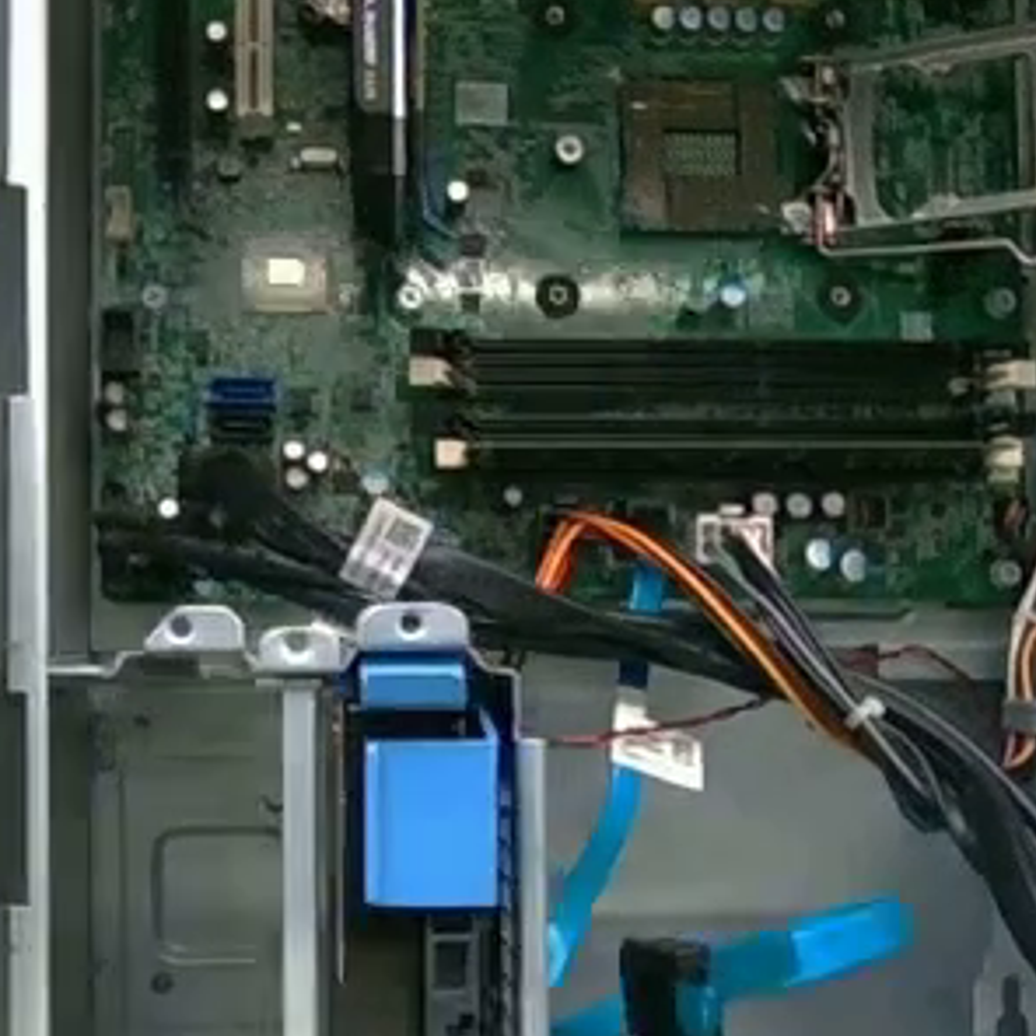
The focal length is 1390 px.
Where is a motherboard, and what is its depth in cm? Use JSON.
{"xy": [708, 232], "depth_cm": 36.7}
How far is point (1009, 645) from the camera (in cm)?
37.3
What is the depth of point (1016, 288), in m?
0.367
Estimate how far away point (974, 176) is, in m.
0.368
